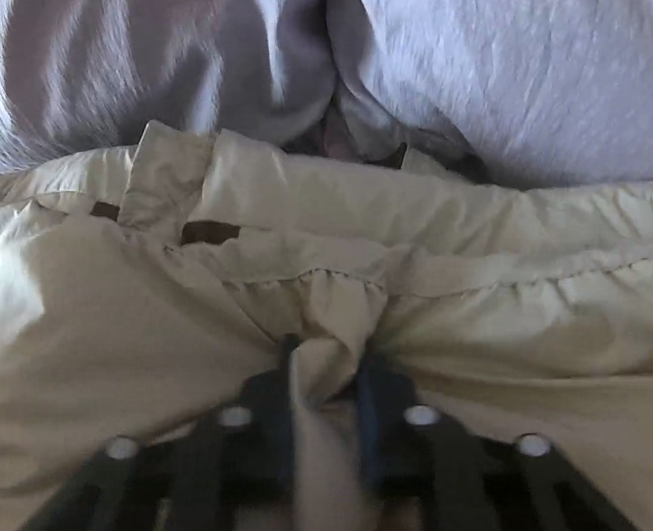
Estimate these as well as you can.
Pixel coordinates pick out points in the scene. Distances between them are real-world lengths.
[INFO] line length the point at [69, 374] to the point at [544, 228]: 8.0 inches
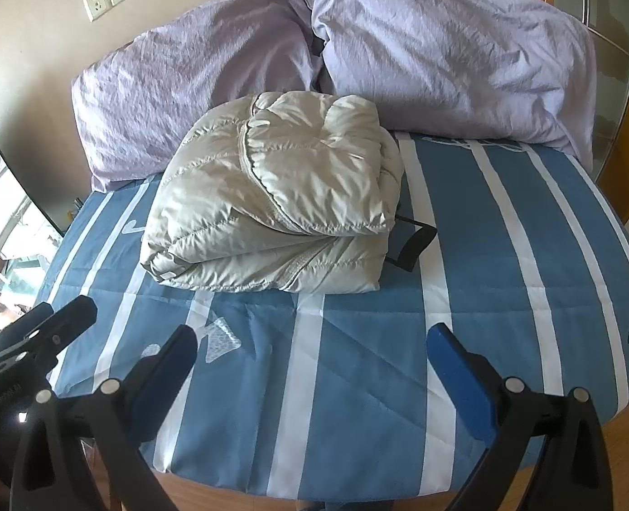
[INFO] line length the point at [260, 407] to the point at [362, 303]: 5.5 inches
